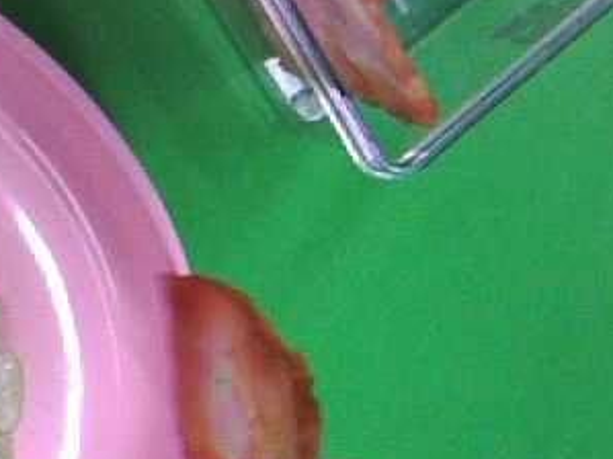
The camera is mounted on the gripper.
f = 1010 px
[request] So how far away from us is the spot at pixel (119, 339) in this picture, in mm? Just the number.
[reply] 230
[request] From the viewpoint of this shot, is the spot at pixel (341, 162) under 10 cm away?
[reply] no
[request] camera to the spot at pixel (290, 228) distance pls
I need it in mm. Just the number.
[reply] 263
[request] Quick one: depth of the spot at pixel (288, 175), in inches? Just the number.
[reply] 10.3
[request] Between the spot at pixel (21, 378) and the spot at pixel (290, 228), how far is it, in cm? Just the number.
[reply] 8.2
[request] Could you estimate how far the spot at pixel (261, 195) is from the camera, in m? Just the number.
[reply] 0.259
